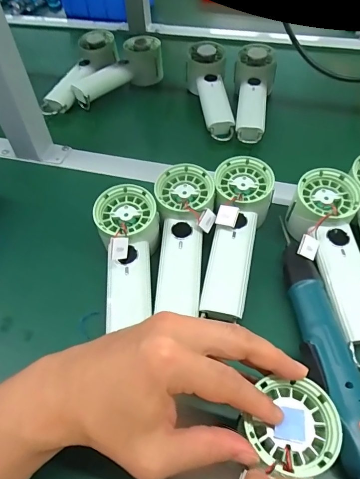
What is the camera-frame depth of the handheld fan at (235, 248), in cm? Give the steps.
Opposite edges: (247, 156), (228, 321)
Actual size across the line of sight ≈ 16.9 cm
Apparent size = √((247 − 228)² + (321 − 156)²) = 166 px
Focal length ≈ 360 px
Distance from the camera = focal length × actual size / apparent size = 360 × 16.9 / 166 = 36.7 cm
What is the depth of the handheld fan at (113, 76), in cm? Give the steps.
Opposite edges: (71, 88), (161, 54)
Actual size across the line of sight ≈ 16.1 cm
Apparent size = √((161 − 71)² + (88 − 54)²) = 96 px
Distance from the camera = focal length × actual size / apparent size = 360 × 16.1 / 96 = 60.4 cm
